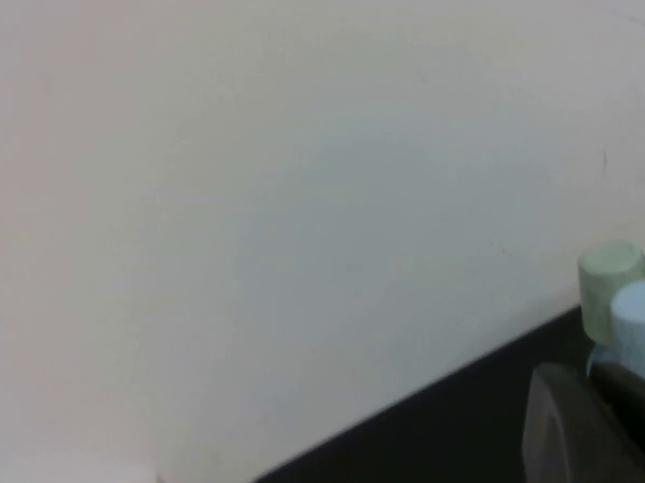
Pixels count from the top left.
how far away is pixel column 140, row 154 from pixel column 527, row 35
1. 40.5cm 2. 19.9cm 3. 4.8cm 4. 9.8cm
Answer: 1
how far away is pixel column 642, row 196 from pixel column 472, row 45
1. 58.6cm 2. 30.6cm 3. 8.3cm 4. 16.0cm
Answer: 2
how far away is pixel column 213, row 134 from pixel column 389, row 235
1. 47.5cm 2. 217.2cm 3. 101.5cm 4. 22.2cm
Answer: 4
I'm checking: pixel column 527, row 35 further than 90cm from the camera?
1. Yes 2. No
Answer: 2
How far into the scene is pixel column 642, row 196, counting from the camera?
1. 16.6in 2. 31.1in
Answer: 2
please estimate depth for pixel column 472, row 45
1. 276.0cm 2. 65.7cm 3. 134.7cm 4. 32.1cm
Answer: 2
